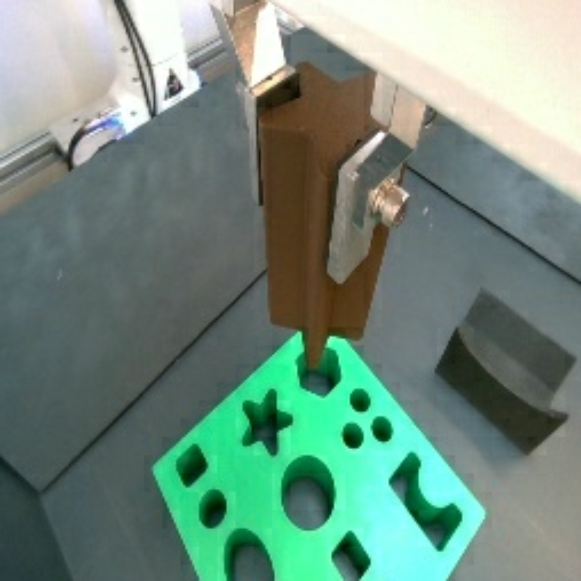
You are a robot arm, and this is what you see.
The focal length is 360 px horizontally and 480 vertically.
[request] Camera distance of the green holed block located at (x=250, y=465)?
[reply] 34.8 cm
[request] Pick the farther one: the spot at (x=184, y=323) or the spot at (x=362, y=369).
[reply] the spot at (x=184, y=323)
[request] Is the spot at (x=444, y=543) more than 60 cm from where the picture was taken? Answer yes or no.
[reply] no
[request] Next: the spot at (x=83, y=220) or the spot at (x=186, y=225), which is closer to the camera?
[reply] the spot at (x=83, y=220)
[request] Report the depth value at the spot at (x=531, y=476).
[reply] 39.2 cm
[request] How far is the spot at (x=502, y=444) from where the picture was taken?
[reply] 40.9 cm
